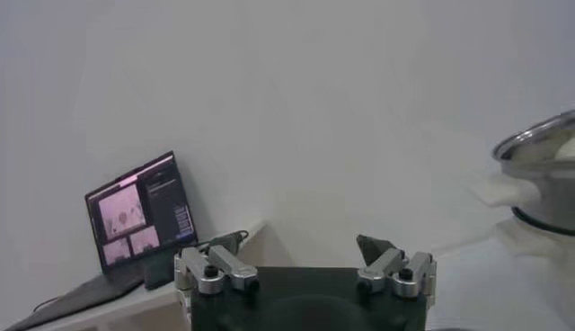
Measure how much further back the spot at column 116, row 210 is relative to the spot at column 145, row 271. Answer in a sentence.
Depth difference is 336 mm.

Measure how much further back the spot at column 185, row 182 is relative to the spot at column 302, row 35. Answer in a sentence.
Depth difference is 143 mm.

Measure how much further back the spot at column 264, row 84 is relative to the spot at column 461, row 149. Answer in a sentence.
Depth difference is 108 mm.

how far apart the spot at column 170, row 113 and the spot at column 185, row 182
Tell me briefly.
Around 190 mm, point to point.

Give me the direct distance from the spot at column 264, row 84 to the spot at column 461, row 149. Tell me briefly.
456 mm or so.

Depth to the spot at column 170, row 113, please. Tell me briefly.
Roughly 801 mm from the viewpoint.

